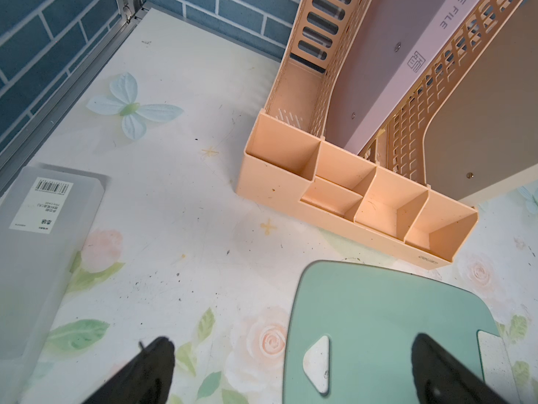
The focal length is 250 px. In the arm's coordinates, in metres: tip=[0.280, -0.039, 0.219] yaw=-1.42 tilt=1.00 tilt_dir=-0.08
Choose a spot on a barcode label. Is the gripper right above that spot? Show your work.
Barcode label: pixel (42, 206)
Where the gripper would land: (227, 340)
Gap right in the image ≈ -0.203 m
Gap up in the image ≈ 0.115 m
Image right, in the arm's axes = (cos(yaw), sin(yaw)) = (cos(-1.42), sin(-1.42)) = (0.150, -0.989)
Image up, in the arm's axes = (-sin(yaw), cos(yaw)) = (0.989, 0.150)
Move = gap right * image right + gap up * image up = -0.203 * (0.150, -0.989) + 0.115 * (0.989, 0.150) = (0.083, 0.218) m
New position = tip + move = (0.280, -0.039) + (0.083, 0.218) = (0.363, 0.179) m
Distance to move = sqrt(0.083^2 + 0.218^2) = 0.233 m
Lined up (within 0.02 m)? 0.233 >= 0.02, so no
